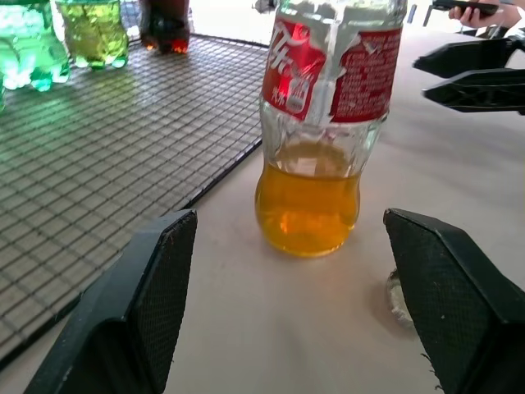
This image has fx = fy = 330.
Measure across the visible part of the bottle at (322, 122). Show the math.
True size ≈ 5.4 cm
Opposite edges: (260, 111), (378, 132)
Size in the image = √((378 − 260)² + (132 − 111)²) = 120 px
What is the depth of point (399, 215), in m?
0.09
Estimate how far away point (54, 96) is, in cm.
28.9
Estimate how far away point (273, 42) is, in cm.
13.0
